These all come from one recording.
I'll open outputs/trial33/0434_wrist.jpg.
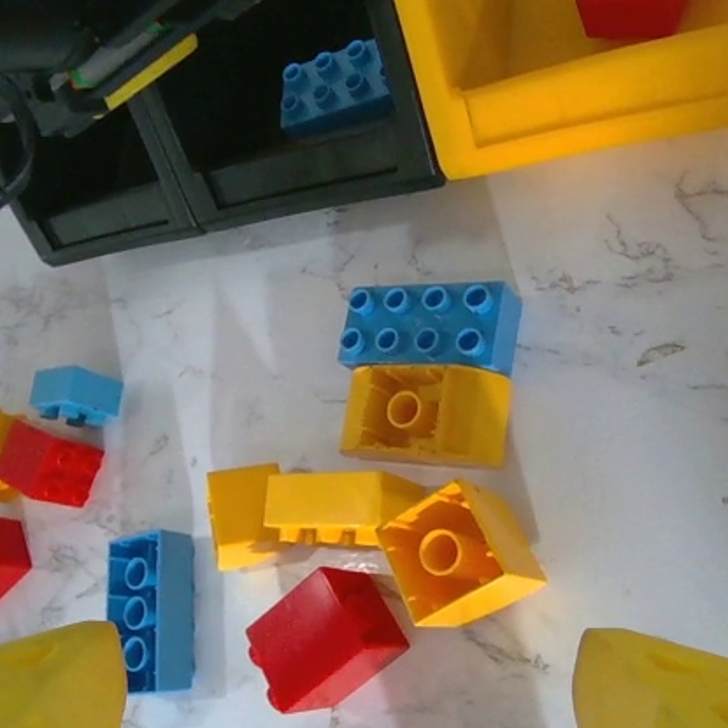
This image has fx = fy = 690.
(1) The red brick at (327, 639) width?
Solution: 5.1 centimeters.
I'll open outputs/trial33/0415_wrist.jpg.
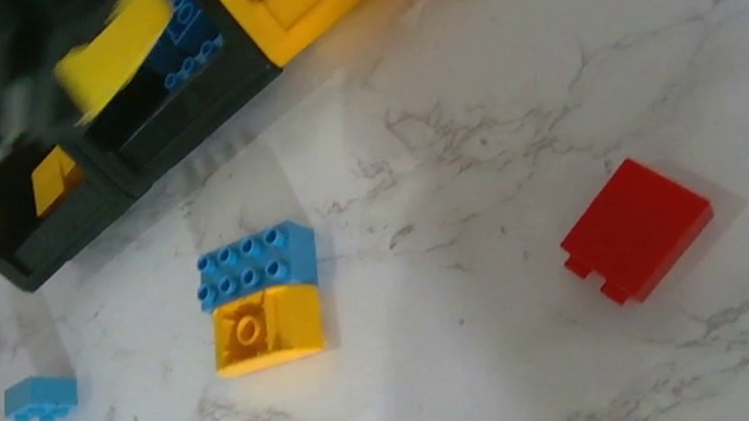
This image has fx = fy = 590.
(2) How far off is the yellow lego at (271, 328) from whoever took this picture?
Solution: 27.0 centimeters.
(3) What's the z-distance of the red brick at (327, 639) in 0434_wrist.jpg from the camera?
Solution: 22.1 centimeters.
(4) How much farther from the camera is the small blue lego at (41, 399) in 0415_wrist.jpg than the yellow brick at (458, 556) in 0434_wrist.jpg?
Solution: 17.3 centimeters.
